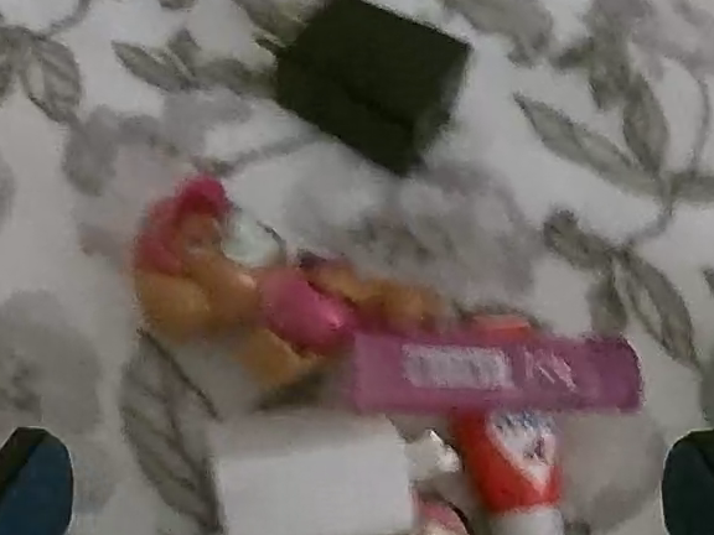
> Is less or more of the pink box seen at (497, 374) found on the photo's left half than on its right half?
less
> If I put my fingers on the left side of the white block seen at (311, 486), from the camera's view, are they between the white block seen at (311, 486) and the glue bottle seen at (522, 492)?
no
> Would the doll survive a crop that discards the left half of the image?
no
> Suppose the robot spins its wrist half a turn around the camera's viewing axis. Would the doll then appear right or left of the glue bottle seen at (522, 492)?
right
